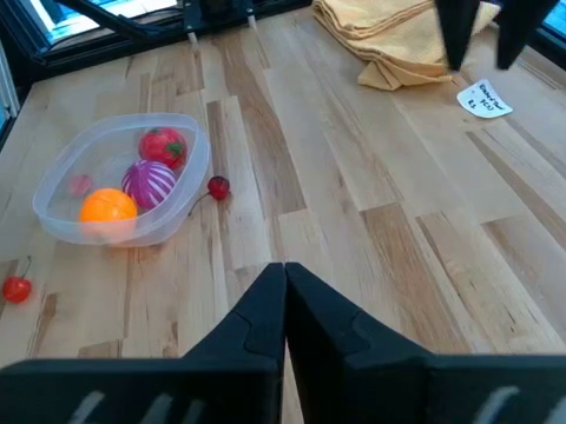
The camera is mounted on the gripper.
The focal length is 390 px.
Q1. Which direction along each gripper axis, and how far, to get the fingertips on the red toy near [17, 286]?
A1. left: 23.3 centimeters / down: 13.7 centimeters / forward: 21.8 centimeters

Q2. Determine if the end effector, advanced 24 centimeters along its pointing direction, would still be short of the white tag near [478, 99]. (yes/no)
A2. yes

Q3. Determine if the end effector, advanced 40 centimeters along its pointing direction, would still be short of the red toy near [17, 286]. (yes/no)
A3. no

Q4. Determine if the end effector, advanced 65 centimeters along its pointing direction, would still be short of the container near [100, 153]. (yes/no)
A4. no

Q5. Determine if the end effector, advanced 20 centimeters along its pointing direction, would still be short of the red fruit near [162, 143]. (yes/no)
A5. yes

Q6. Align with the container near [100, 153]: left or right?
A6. left

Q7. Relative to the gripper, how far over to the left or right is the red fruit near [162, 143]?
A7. left: 10.8 centimeters

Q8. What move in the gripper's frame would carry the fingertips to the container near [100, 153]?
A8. left: 19.4 centimeters / down: 4.0 centimeters / forward: 36.7 centimeters

